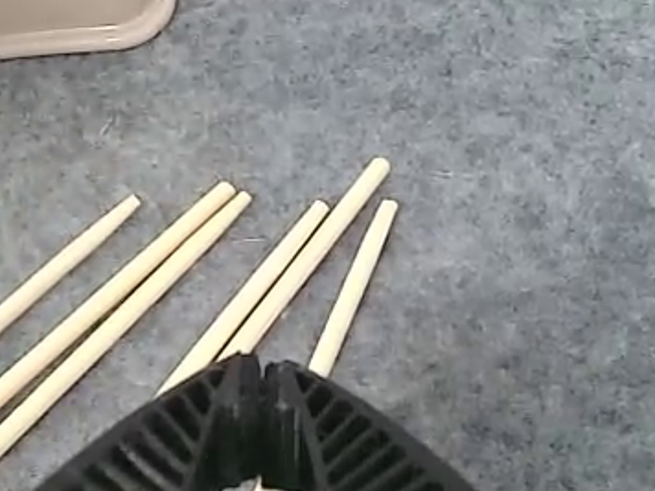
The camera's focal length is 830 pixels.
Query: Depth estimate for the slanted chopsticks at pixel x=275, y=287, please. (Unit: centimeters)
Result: 21.6
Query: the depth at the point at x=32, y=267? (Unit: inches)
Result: 9.0
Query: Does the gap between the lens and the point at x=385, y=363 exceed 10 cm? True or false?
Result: True
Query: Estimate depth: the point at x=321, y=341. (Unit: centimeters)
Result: 20.8
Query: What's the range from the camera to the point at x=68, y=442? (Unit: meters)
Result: 0.206
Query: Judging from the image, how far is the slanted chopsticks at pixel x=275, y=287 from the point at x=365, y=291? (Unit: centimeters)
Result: 2.3
